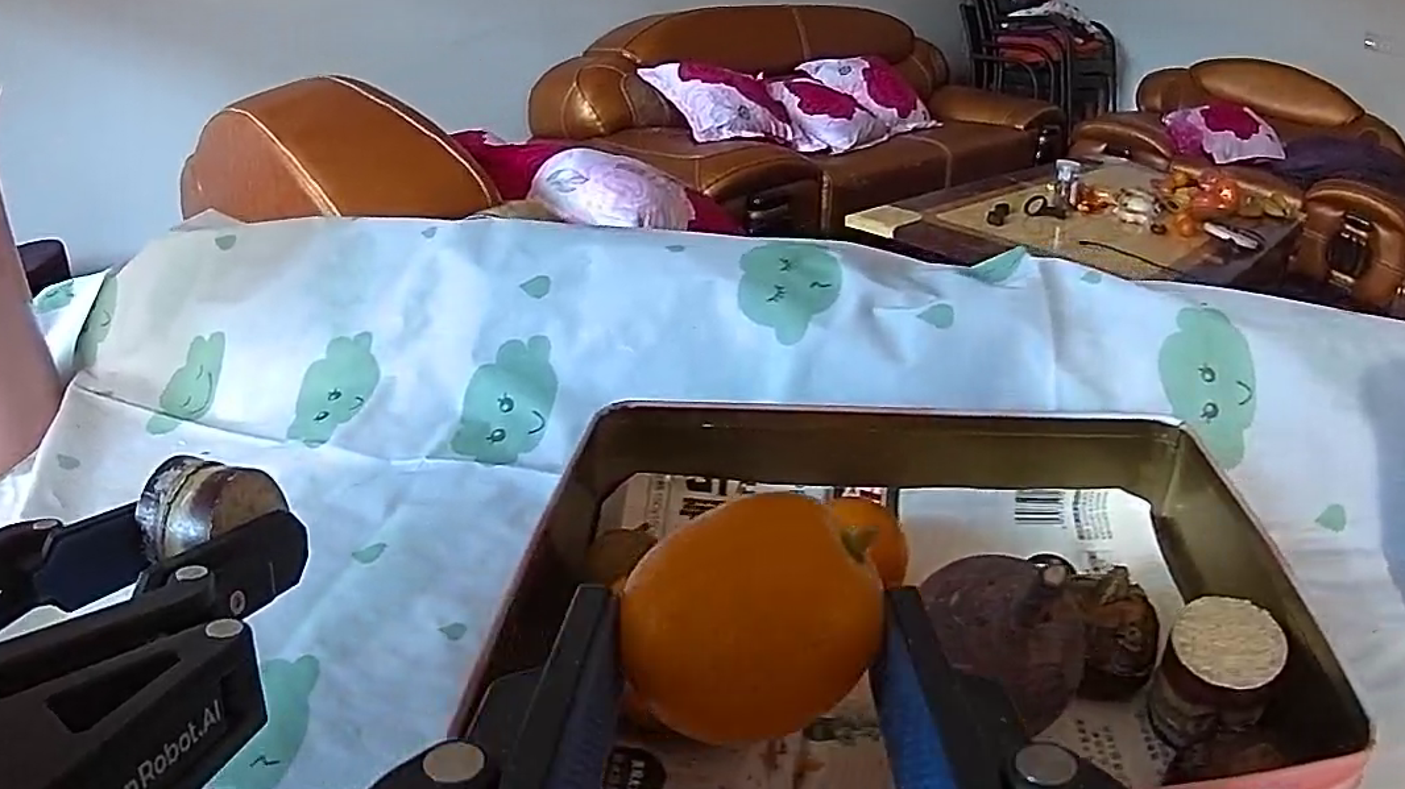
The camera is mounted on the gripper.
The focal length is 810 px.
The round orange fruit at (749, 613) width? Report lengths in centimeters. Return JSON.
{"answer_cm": 3.7}
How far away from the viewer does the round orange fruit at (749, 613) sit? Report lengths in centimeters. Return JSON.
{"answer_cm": 10.5}
